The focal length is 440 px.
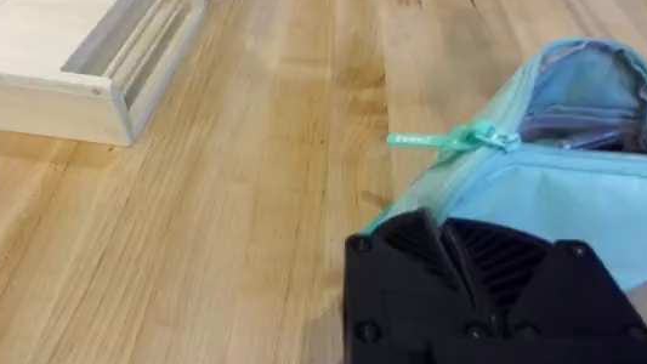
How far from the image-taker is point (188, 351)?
0.737ft

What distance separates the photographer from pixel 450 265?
0.130 m

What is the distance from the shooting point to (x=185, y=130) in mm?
322

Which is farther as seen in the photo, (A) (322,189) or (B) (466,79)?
(B) (466,79)

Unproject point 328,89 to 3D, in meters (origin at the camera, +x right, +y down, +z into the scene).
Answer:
(0.004, -0.076, 0.364)

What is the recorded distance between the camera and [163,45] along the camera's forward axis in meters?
0.353

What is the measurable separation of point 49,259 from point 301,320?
0.145 m

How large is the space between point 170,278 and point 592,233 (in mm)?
220

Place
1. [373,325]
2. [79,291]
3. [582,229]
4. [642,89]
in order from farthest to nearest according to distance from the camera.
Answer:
[642,89], [79,291], [582,229], [373,325]

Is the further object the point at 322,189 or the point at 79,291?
the point at 322,189

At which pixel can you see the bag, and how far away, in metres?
(583,188), 0.201 metres

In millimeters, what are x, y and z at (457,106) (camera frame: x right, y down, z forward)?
(111, -63, 363)

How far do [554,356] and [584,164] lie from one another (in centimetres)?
13.5

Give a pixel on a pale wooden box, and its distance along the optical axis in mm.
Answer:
[67, 47], 285 mm

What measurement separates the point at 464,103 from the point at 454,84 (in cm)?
2.6

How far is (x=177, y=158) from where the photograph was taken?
0.304 meters

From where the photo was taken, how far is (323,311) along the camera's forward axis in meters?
0.243

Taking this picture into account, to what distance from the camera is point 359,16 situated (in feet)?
1.442

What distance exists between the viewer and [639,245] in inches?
8.30
